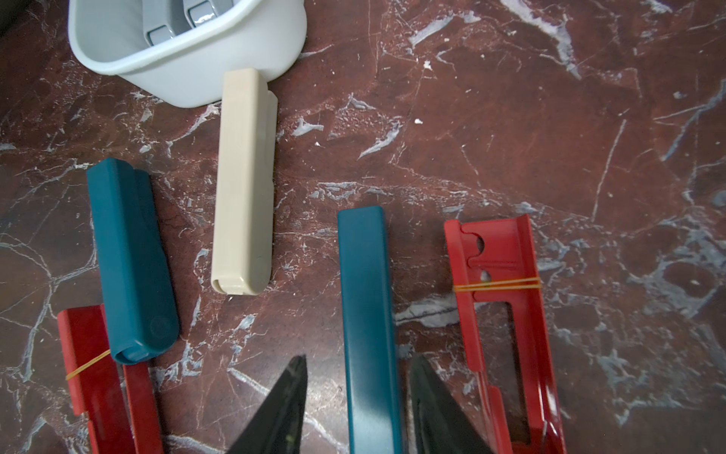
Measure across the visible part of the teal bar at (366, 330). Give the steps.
Actual span: about 2.6 cm
Edges: (344, 332), (393, 329)
Span in the image = sqrt((393 - 344)^2 + (332 - 329)^2) = 49 px
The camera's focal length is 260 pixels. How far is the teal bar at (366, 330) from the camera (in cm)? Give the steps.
Distance = focal length * actual span / span in the image = 260 * 2.6 / 49 = 13.8 cm
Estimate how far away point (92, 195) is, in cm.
19.4
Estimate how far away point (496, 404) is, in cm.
12.1
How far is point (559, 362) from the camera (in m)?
0.140
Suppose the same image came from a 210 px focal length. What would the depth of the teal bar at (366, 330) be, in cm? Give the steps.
Distance = focal length * actual span / span in the image = 210 * 2.6 / 49 = 11.1 cm
